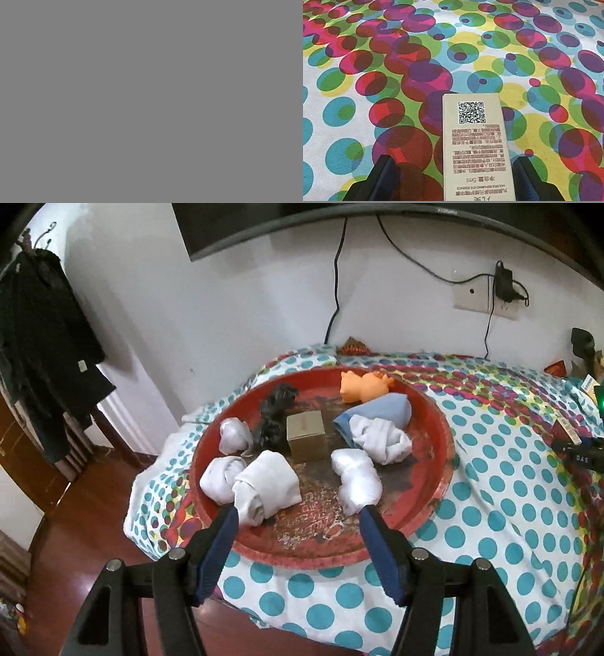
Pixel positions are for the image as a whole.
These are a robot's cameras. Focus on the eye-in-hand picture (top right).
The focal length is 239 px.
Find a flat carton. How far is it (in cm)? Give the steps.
Location: (478, 159)
Opposite edges: (442, 160), (509, 158)
Span in the image = √((509 - 442)² + (160 - 158)²) = 67 px
True span ≈ 2.8 cm
Distance from the camera = focal length · true span / span in the image = 239 · 2.8 / 67 = 10.0 cm
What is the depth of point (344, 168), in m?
0.124
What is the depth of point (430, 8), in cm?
22.6
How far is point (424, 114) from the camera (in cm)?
14.8
